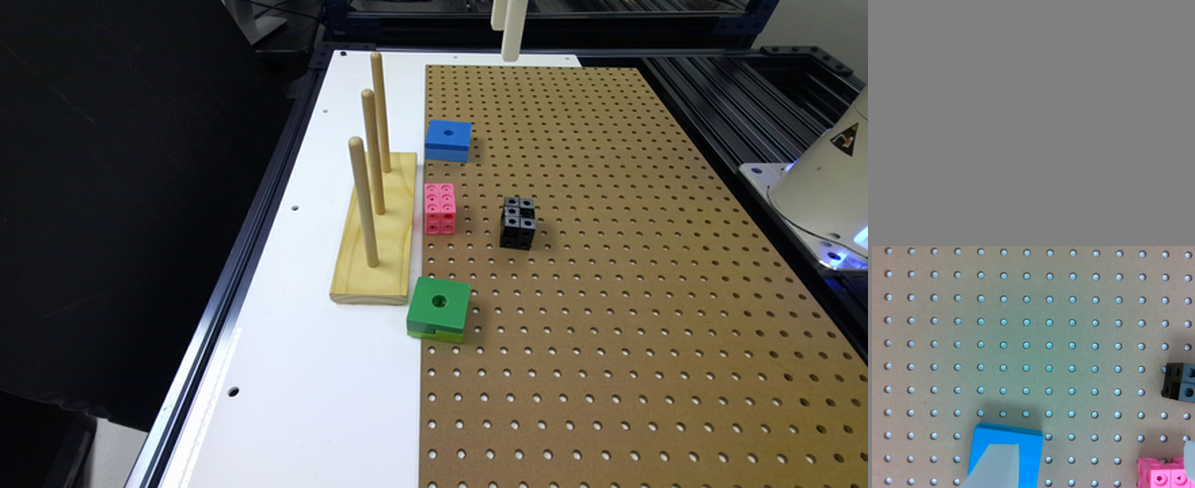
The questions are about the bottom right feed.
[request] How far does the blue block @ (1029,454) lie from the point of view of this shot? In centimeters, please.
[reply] approx. 31.3 centimeters
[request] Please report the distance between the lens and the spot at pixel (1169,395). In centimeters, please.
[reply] approx. 32.7 centimeters
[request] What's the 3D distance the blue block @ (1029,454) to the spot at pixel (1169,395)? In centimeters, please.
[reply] approx. 15.8 centimeters
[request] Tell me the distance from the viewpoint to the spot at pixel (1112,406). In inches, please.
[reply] approx. 13.5 inches
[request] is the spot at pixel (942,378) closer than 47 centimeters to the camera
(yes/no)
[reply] yes
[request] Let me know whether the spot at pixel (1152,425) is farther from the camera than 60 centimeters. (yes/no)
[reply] no
